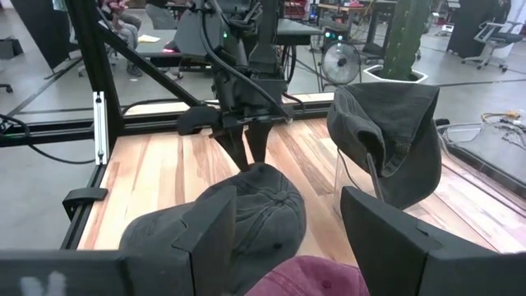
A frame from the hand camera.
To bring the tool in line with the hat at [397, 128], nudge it right.
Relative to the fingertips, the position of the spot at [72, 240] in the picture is lower.
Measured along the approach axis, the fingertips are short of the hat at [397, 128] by 29cm.
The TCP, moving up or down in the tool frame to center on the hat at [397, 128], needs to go 5cm down.
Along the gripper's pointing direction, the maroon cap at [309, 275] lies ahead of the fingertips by 9cm.
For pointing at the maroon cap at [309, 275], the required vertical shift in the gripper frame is down.
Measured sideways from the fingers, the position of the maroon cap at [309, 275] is 3cm to the right.
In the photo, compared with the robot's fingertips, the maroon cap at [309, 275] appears lower.
